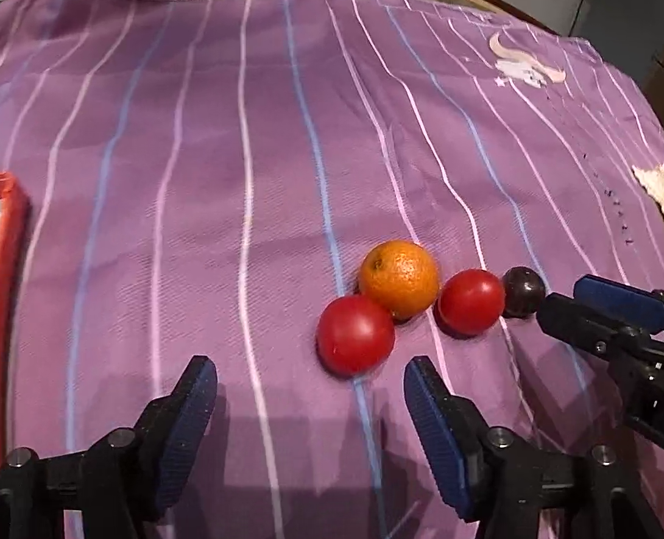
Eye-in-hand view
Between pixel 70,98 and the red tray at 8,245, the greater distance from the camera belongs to pixel 70,98.
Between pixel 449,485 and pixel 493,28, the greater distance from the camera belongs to pixel 493,28.
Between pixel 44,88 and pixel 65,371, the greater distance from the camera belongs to pixel 44,88.
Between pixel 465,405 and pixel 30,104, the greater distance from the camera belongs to pixel 30,104.
